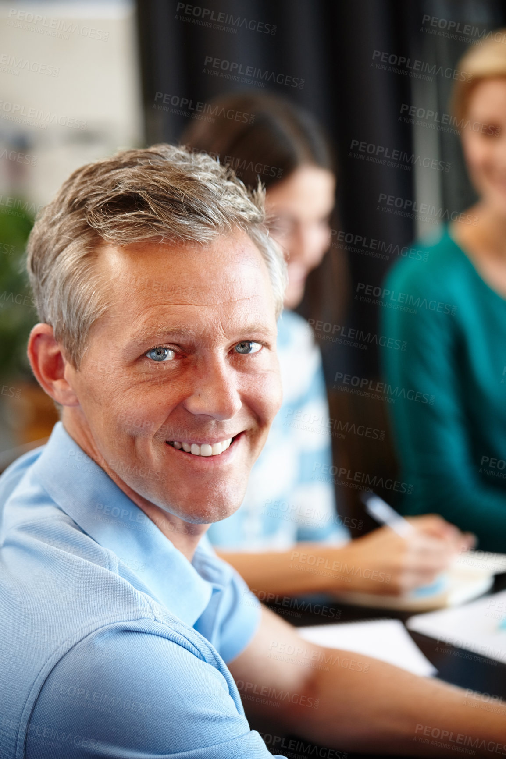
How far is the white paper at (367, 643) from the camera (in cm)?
144.4
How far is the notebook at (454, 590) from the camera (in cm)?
153.8
